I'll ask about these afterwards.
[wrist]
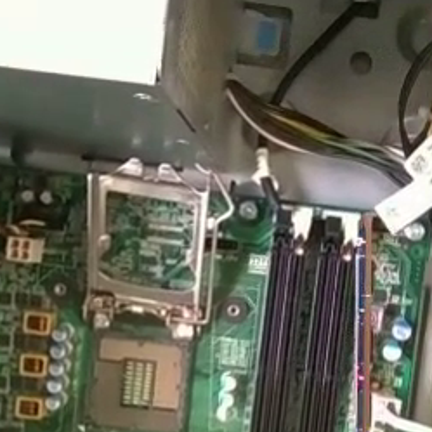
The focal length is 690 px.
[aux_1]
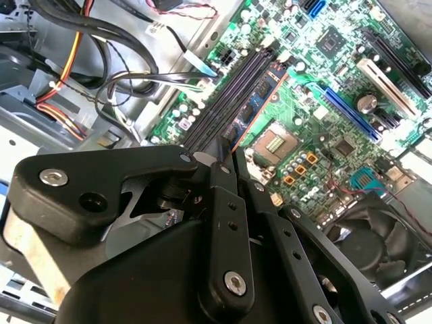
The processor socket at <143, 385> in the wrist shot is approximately 4.2 centimetres in width.
